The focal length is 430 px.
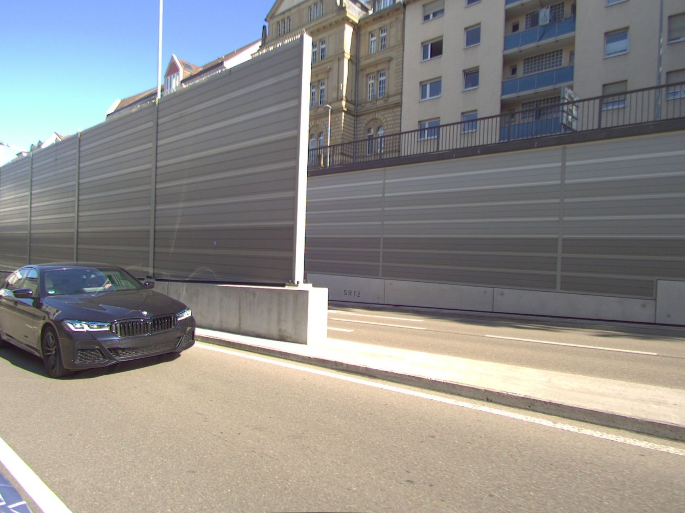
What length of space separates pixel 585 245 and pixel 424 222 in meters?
4.90

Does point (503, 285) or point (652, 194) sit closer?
point (652, 194)

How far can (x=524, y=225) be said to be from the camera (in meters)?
13.0

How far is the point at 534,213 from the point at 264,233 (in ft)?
28.9

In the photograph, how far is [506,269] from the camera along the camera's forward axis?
13295 mm

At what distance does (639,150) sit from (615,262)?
2.84 m

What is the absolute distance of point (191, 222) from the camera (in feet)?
29.4

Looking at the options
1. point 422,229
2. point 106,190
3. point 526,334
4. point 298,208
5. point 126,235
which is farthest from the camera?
point 422,229

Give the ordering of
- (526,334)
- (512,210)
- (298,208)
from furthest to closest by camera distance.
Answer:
(512,210), (526,334), (298,208)

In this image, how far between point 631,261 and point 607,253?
0.56 m

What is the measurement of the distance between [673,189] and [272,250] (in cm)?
1002

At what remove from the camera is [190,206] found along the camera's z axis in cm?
895

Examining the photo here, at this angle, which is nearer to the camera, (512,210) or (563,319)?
(563,319)

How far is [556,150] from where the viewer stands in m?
12.5

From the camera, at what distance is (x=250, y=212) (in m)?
7.74

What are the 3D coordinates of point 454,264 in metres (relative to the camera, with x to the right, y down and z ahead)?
(3.67, 0.27, 14.31)

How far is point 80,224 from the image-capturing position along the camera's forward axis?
12.9 meters

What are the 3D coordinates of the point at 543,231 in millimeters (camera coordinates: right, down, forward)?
(5787, -719, 12643)

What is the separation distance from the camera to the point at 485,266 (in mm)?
13674

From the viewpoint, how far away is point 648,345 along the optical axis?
28.4ft

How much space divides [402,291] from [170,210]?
874 centimetres

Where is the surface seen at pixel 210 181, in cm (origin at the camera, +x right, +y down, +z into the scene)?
(-269, -149, 856)

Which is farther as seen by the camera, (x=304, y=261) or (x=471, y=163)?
(x=471, y=163)
